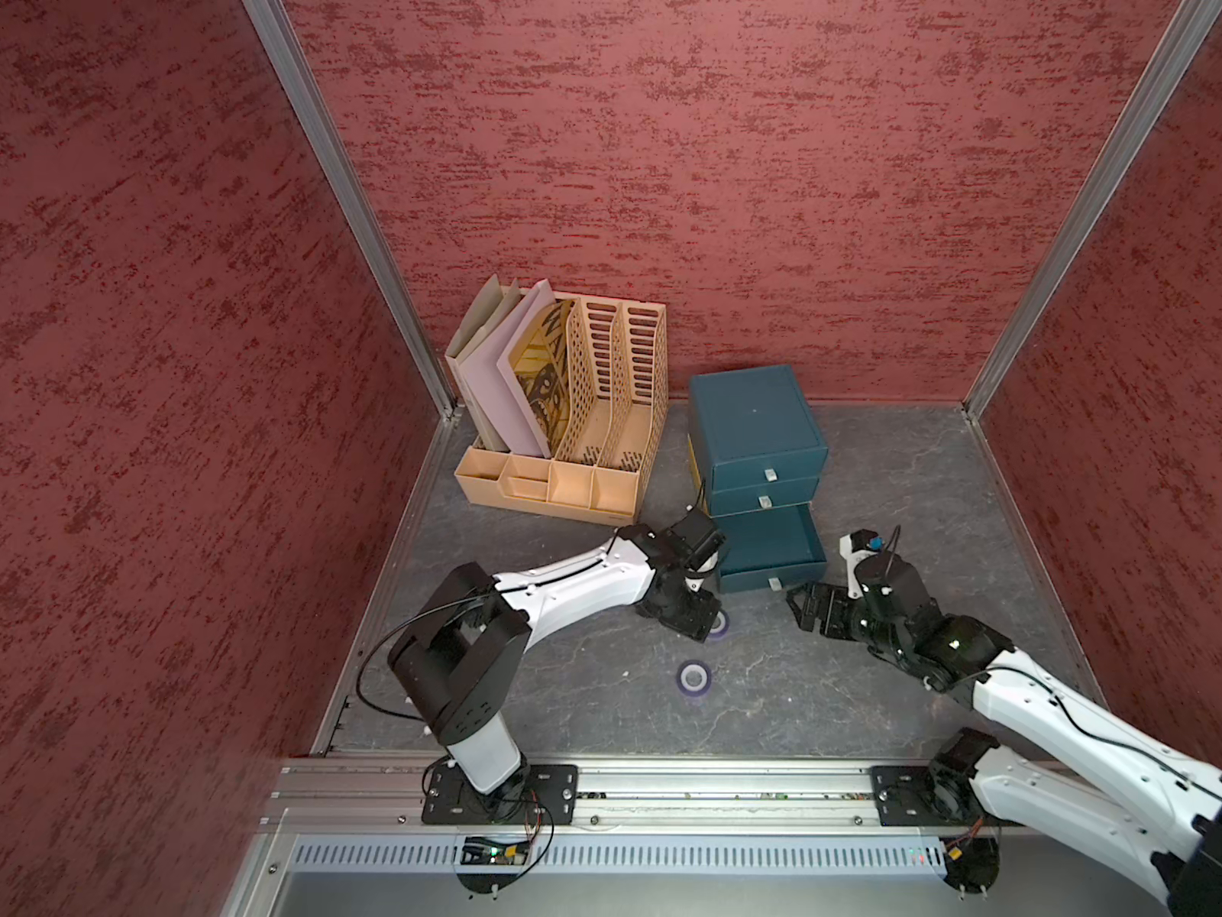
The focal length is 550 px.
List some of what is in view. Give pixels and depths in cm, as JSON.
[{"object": "purple tape roll", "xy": [693, 678], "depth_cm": 85.7}, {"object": "beige plastic desk organizer", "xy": [621, 363], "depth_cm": 112.0}, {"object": "grey-beige folder", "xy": [496, 299], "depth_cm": 96.8}, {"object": "aluminium front rail", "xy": [633, 818], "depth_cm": 74.8}, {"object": "yellow patterned book", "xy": [541, 363], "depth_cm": 98.7}]
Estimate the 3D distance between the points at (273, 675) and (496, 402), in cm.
49.9
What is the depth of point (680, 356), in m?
1.18
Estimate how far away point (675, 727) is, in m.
0.82
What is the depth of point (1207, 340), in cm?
71.8
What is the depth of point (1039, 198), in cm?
91.8
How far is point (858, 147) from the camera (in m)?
0.85
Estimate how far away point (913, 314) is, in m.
1.10
